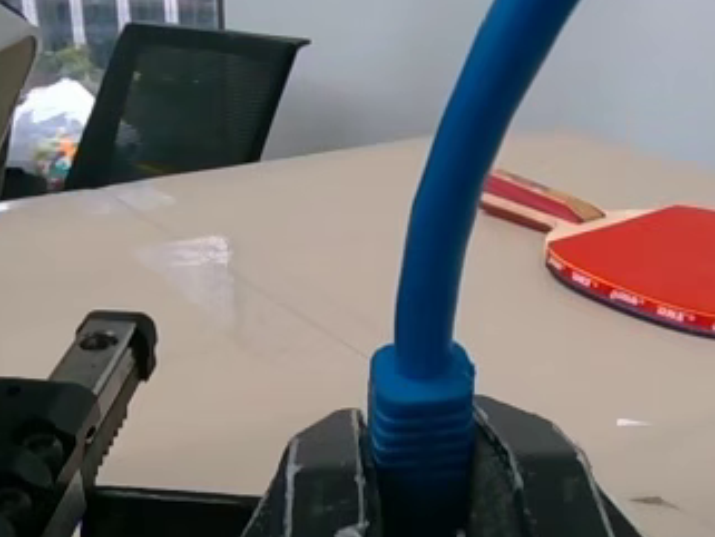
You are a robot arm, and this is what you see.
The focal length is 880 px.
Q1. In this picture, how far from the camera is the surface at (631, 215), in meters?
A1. 0.529

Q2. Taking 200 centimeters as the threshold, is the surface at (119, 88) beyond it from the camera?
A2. No.

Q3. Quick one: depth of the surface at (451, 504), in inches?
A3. 3.3

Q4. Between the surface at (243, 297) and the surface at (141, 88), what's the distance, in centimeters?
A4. 67.0

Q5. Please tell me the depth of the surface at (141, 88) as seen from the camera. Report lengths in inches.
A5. 40.9

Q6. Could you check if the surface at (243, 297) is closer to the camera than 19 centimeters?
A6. No.

